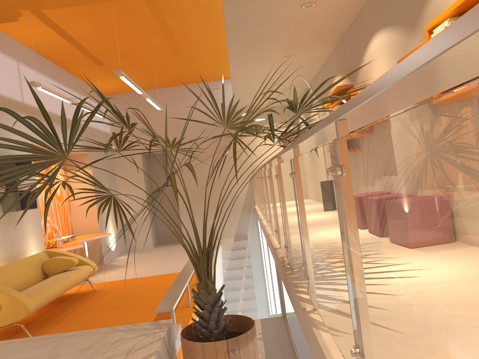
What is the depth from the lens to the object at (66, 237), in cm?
837.5
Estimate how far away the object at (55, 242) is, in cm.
802.0
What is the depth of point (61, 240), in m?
8.00
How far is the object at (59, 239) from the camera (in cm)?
734.1
